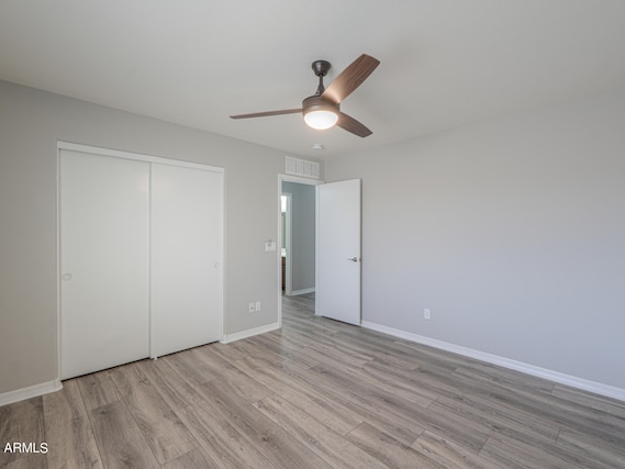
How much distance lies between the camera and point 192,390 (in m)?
2.59

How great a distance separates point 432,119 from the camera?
3.04 metres

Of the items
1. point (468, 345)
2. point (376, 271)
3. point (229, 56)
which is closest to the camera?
point (229, 56)

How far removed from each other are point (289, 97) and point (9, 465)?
10.3 ft

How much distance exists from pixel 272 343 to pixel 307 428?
1652 mm

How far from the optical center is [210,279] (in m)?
3.60

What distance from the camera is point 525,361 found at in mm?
2843

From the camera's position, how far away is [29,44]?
195 cm

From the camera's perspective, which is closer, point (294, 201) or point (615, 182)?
point (615, 182)

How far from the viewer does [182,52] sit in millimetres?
1995

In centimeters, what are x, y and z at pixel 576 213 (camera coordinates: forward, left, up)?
(257, -238, 19)

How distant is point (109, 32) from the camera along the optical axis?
1.81m

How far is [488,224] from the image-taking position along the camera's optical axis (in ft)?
10.1

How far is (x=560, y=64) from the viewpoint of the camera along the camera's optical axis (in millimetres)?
2040

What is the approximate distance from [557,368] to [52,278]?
4632 mm

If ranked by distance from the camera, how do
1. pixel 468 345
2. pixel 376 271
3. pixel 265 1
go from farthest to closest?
pixel 376 271, pixel 468 345, pixel 265 1

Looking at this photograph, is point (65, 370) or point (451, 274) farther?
point (451, 274)

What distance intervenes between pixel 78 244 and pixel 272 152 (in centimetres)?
244

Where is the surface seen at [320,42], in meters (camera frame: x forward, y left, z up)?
(1.85, -0.05, 1.21)

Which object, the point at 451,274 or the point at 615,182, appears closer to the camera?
the point at 615,182

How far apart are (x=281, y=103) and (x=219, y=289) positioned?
2.29 metres

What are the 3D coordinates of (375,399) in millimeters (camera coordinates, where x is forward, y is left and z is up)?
(2430, -525, -1380)

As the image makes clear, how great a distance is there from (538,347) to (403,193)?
2.17 metres
